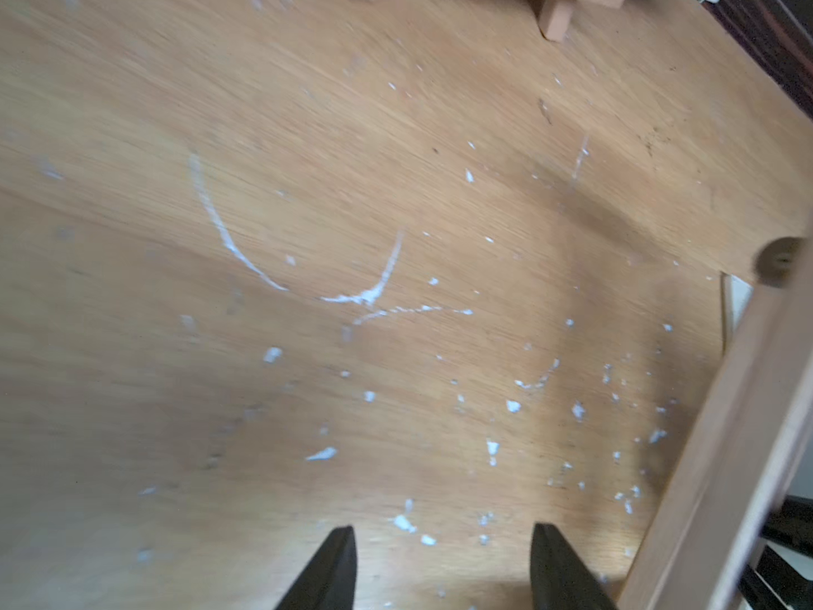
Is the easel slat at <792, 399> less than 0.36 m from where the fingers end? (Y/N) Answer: Y
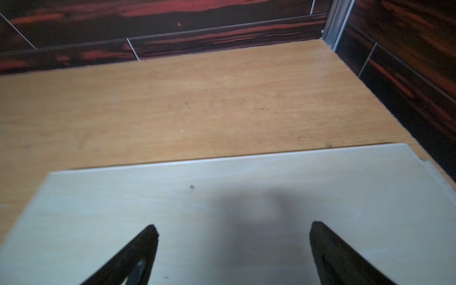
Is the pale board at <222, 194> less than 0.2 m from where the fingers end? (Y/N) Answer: Y
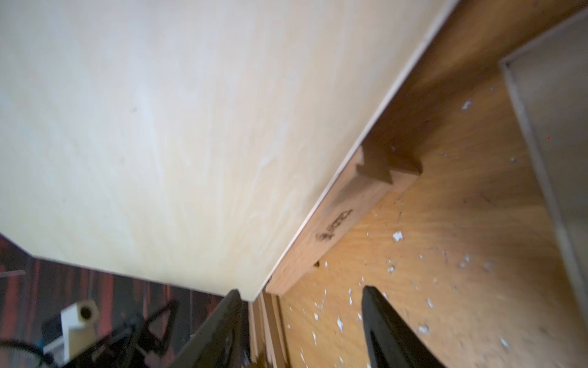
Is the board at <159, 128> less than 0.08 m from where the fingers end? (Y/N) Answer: N
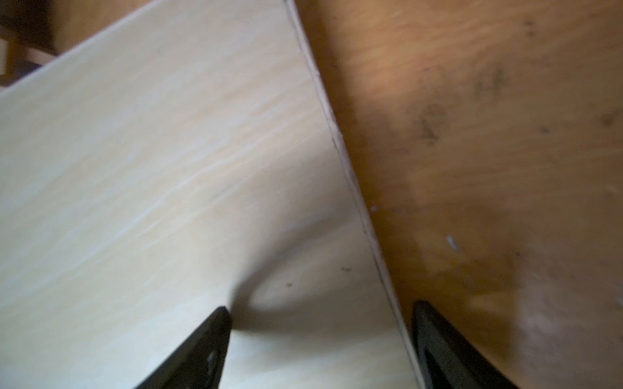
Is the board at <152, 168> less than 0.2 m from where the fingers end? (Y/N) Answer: Y
